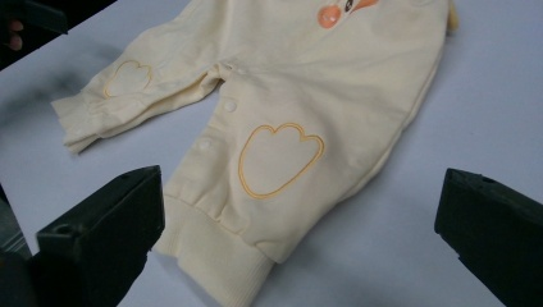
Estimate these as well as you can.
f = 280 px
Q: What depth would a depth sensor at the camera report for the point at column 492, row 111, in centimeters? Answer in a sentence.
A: The point at column 492, row 111 sits 18.9 centimeters from the camera.
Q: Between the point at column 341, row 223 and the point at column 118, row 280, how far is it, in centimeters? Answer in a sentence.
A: Taking depth into account, the point at column 118, row 280 and the point at column 341, row 223 are 13.2 centimeters apart.
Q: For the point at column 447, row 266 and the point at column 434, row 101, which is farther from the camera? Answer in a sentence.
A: For the point at column 447, row 266 versus the point at column 434, row 101, the deeper object is the point at column 434, row 101.
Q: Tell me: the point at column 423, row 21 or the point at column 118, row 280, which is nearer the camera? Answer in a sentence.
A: Between the point at column 423, row 21 and the point at column 118, row 280, the lens is nearest to the point at column 118, row 280.
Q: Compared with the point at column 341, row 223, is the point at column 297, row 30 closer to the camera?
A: No.
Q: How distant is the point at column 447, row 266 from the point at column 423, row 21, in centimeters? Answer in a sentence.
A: In the real scene, the point at column 423, row 21 and the point at column 447, row 266 are separated by 18.4 centimeters, point to point.
